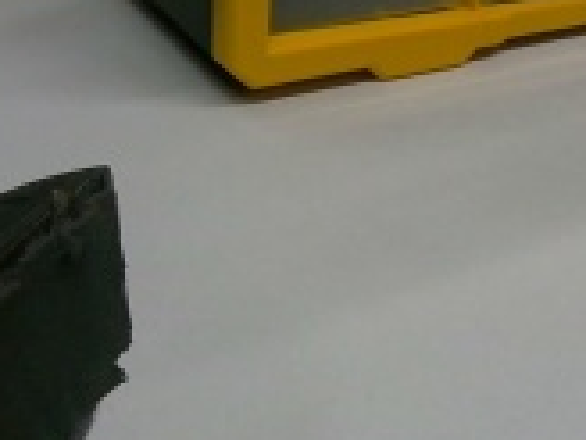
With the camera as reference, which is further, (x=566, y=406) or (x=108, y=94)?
(x=108, y=94)

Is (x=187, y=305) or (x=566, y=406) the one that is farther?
(x=187, y=305)

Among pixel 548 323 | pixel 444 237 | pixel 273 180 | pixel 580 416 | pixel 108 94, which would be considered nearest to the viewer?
pixel 580 416

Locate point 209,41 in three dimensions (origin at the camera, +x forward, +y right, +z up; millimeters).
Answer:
(325, -33, 73)

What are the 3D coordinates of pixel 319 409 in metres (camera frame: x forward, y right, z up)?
(0.202, 0.008, -0.048)

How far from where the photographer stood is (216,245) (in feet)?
0.83

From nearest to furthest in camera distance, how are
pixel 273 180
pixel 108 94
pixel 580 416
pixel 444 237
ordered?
1. pixel 580 416
2. pixel 444 237
3. pixel 273 180
4. pixel 108 94

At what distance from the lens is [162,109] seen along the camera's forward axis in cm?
32.2

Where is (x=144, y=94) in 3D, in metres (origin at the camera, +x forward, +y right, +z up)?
(0.330, -0.059, 0.052)

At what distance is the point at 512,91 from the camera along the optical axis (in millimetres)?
358

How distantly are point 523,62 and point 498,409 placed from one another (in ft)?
0.78

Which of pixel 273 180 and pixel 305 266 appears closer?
pixel 305 266

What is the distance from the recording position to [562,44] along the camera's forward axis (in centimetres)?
41.3

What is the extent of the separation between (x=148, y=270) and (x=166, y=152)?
0.07 metres

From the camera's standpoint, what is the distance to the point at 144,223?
26.1 cm

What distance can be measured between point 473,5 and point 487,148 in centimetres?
9.8

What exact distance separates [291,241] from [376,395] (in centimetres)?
6.8

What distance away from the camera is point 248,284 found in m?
0.24

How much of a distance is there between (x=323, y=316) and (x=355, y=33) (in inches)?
6.24

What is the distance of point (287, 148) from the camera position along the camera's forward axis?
30.5cm

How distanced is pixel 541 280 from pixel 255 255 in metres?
0.09

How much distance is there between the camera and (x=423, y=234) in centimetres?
26.3

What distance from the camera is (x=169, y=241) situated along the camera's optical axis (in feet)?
0.83
